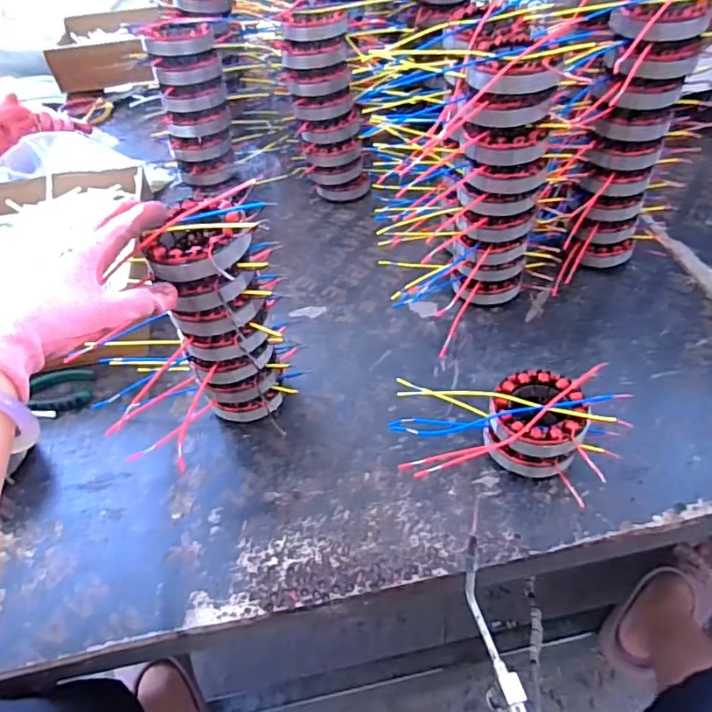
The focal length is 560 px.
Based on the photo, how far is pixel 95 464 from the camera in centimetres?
57.7

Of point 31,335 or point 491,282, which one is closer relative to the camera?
point 31,335

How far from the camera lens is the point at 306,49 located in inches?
28.30

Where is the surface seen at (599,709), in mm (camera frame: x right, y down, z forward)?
(379, 551, 866)

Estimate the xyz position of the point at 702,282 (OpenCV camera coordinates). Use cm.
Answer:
(42.0, -8.9, 67.4)

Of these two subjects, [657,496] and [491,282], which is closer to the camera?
[657,496]

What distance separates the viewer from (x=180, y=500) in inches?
21.14

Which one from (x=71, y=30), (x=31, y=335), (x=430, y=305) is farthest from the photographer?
(x=71, y=30)

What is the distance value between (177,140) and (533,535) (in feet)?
2.16

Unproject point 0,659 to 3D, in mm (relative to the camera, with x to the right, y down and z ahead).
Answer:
(-290, 248, 454)

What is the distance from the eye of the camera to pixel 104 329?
0.39 meters

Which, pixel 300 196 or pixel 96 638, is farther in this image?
pixel 300 196

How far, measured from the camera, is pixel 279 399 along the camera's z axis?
602 millimetres

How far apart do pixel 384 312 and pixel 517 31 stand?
0.33m

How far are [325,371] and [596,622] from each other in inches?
21.39

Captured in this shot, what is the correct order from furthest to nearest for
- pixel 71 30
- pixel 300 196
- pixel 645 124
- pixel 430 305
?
pixel 71 30 → pixel 300 196 → pixel 430 305 → pixel 645 124

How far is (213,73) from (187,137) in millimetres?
91

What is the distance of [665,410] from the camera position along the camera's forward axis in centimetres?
55.5

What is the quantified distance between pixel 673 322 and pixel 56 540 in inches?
27.20

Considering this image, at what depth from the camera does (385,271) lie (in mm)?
756

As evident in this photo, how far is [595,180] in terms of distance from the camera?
64.1 centimetres

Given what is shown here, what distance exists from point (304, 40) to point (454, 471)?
565 millimetres

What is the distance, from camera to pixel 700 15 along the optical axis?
0.51 metres
